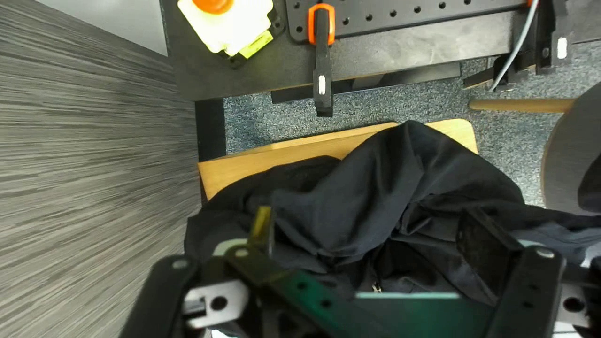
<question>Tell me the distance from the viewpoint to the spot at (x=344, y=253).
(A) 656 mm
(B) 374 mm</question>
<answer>(B)</answer>
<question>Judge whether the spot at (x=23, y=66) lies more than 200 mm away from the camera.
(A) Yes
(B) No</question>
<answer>(A)</answer>
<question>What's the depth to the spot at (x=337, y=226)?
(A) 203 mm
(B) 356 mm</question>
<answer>(B)</answer>
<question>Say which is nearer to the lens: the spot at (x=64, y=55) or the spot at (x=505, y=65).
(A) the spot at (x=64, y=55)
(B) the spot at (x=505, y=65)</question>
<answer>(B)</answer>
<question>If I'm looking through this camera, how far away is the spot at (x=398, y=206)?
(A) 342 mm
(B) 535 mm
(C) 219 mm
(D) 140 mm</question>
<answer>(A)</answer>
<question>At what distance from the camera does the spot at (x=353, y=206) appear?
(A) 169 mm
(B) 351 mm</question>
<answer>(B)</answer>
